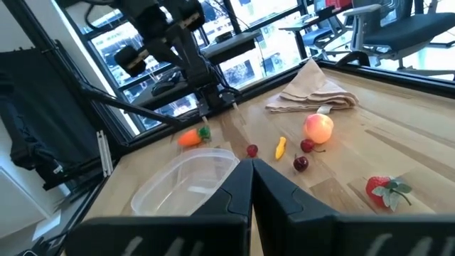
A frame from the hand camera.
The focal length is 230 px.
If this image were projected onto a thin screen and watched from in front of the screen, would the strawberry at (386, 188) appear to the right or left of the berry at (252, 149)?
Right.
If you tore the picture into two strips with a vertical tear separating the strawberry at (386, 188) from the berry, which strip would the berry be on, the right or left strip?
Left.
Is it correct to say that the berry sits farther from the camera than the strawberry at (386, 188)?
Yes.
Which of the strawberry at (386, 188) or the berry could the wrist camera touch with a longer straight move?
The berry.
